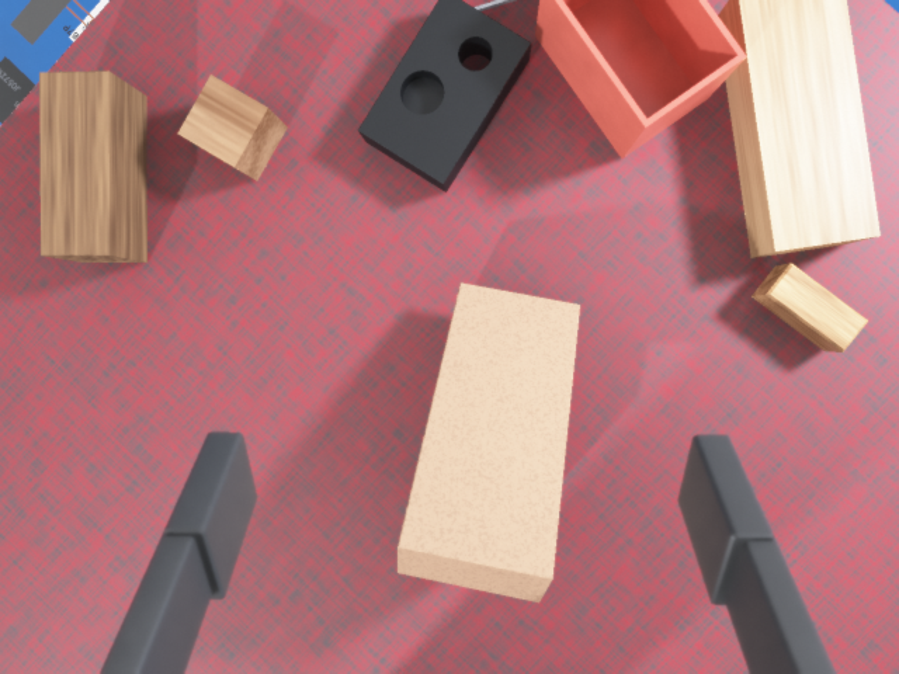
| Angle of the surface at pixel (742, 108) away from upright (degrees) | 0° |
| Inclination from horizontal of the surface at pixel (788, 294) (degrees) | 0° |
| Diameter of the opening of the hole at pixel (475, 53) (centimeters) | 2 centimetres |
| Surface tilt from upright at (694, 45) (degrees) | 0° |
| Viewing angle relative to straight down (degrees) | 4° |
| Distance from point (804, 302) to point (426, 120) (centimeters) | 24 centimetres |
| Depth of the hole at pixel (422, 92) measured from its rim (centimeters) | 1 centimetre |
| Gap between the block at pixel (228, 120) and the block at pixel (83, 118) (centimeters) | 4 centimetres |
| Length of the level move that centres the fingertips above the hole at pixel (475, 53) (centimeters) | 19 centimetres |
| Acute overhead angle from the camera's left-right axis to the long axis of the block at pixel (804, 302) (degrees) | 38° |
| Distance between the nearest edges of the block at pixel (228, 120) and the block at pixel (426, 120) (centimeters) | 5 centimetres |
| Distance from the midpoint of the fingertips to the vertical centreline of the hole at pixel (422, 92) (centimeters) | 17 centimetres |
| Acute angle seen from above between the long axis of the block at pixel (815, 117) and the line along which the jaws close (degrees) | 82° |
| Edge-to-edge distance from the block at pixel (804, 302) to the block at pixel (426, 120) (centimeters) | 19 centimetres |
